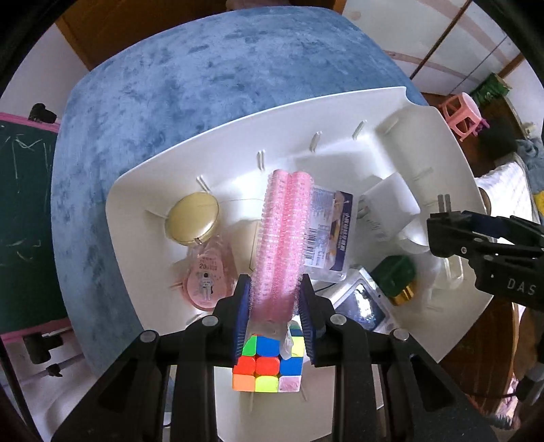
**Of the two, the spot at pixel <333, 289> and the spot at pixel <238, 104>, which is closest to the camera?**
spot at pixel <333, 289>

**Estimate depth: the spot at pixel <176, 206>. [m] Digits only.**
0.181

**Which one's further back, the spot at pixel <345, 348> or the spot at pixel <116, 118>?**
spot at pixel <116, 118>

